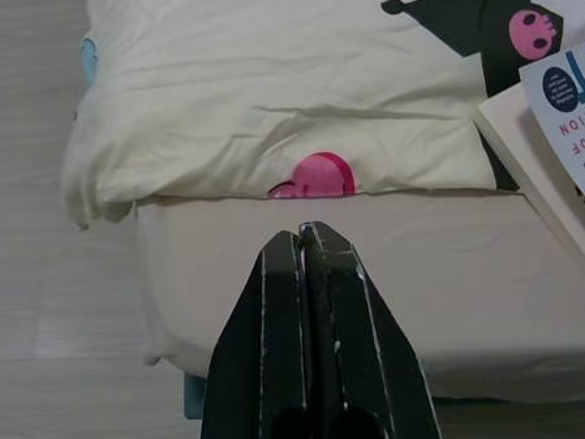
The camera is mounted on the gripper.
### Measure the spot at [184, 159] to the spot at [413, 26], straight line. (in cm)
20.9 centimetres

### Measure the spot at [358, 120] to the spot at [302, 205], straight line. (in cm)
8.0 centimetres

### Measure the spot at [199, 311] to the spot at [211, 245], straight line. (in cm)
5.3 centimetres

